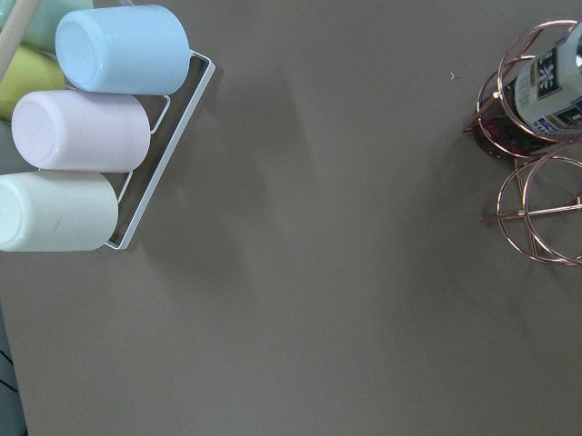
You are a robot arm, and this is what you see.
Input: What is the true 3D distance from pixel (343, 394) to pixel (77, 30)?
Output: 390 mm
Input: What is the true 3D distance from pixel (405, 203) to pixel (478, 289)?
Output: 106 mm
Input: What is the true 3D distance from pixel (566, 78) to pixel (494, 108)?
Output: 98 mm
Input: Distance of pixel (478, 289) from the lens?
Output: 403 mm
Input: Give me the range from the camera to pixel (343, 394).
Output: 418 mm
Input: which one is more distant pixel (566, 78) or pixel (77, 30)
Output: Pixel (77, 30)
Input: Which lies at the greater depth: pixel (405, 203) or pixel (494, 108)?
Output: Pixel (405, 203)
